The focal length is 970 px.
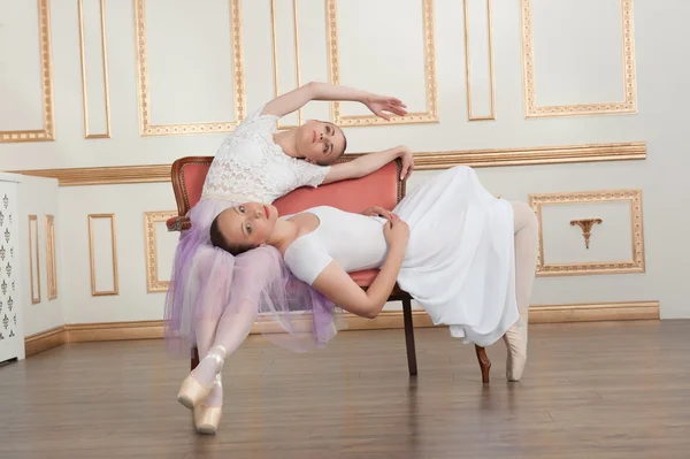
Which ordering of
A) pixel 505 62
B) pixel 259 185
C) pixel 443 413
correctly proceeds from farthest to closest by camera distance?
pixel 505 62 → pixel 259 185 → pixel 443 413

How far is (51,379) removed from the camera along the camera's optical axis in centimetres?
384

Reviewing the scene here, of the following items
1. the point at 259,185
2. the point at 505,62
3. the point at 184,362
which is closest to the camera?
the point at 259,185

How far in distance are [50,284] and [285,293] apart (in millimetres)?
2561

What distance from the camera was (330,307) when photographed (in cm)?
300

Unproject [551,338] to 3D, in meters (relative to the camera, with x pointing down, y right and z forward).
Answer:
(0.49, 0.93, 4.38)

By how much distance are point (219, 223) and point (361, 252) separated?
18.8 inches

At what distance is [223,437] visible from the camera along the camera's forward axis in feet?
8.29

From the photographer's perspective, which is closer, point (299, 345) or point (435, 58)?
point (299, 345)

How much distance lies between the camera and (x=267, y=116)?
3.56m

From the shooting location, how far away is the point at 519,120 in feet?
16.7

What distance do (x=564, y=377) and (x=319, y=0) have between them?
272 centimetres

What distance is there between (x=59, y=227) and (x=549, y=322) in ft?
8.73

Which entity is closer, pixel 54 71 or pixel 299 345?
pixel 299 345

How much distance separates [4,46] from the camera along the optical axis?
206 inches

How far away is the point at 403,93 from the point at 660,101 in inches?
52.7

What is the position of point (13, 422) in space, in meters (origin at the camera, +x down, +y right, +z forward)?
(0.58, -0.99, 2.90)

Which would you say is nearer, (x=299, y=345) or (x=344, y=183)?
(x=299, y=345)

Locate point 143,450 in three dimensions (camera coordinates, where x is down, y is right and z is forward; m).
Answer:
(0.55, -0.50, 2.41)

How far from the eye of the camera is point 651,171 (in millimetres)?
5066

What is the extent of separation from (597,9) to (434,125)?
3.41 ft

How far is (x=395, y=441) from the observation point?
2.38 m

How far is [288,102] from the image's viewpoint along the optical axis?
139 inches
